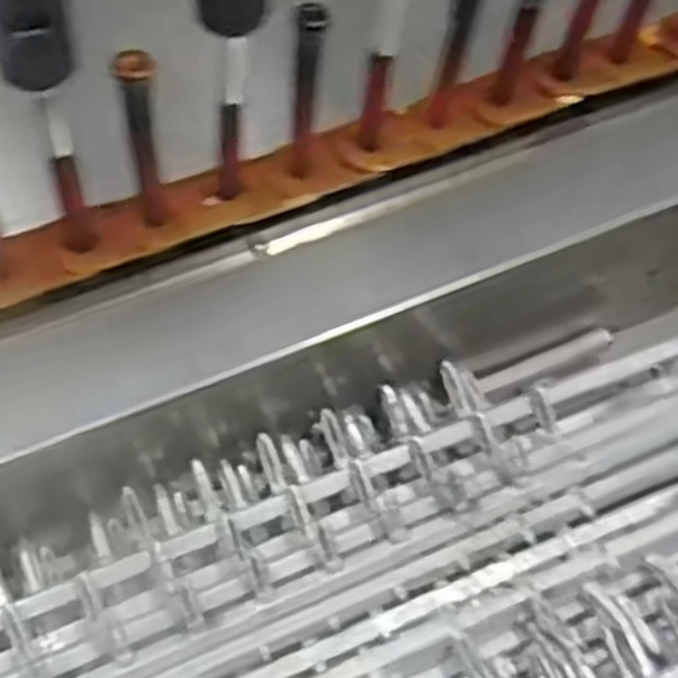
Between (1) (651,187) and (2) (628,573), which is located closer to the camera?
(2) (628,573)

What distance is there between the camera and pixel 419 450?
26.71 inches

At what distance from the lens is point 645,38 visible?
0.761 m

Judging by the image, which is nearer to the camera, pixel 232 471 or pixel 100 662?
pixel 100 662

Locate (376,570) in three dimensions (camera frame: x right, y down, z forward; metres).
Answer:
(0.023, 0.147, 0.664)

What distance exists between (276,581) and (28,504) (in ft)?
0.550

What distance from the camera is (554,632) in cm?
63.6

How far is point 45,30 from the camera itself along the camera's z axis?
466 mm

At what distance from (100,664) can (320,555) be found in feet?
0.490

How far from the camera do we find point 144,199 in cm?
62.8

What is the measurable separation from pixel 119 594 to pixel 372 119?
34.3 centimetres

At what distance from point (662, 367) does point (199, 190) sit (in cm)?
37.4

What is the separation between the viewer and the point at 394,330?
745 mm

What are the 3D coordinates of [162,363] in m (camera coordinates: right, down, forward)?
(-0.118, 0.016, 0.676)

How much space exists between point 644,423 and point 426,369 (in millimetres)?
155

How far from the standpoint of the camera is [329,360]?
731mm

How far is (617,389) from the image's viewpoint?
73.1 centimetres

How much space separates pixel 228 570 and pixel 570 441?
0.795 ft

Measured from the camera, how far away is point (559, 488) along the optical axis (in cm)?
69.4

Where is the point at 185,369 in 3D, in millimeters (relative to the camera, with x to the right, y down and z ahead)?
(-103, 21, 680)

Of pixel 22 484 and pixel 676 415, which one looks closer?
pixel 22 484
